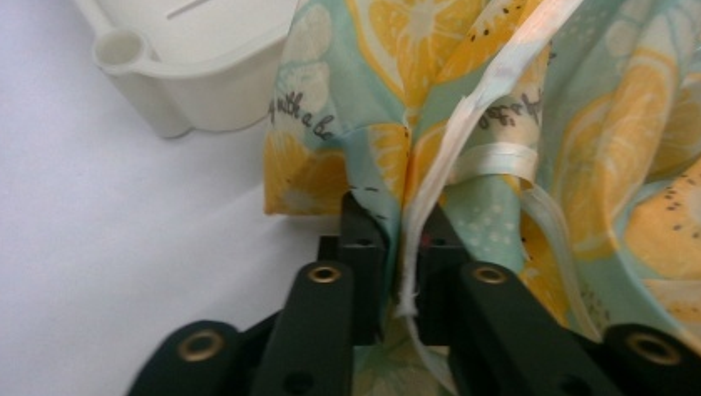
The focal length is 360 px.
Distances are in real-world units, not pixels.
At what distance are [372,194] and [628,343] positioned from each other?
5.7 cm

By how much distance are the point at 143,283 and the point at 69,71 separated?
0.098 m

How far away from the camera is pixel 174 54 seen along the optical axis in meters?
0.152

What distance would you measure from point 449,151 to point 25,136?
0.154 metres

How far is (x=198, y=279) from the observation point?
118 mm

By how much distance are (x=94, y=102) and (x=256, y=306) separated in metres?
0.105

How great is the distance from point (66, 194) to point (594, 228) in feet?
0.572

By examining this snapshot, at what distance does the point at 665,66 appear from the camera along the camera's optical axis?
0.360 ft

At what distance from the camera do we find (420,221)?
9.0 cm

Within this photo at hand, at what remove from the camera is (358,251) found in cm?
7.8

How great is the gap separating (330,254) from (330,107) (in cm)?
3.6

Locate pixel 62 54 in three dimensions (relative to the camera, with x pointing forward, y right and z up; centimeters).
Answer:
(15.0, -12.0, 6.0)

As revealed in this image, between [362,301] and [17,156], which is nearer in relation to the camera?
[362,301]

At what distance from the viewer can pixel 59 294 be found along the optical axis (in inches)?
4.50

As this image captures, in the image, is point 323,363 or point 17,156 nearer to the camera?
point 323,363

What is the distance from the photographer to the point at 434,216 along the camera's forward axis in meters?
0.092

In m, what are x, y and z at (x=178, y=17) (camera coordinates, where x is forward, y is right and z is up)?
(0.160, -0.077, 0.080)

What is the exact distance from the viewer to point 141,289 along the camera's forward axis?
0.116m

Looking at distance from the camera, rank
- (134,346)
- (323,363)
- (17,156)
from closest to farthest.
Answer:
(323,363) → (134,346) → (17,156)

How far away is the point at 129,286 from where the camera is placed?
116 mm

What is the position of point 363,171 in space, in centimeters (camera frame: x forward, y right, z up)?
(9.0, 0.3, 0.7)

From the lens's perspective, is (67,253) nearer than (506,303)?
No

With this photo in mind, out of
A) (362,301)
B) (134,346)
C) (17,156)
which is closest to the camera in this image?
(362,301)
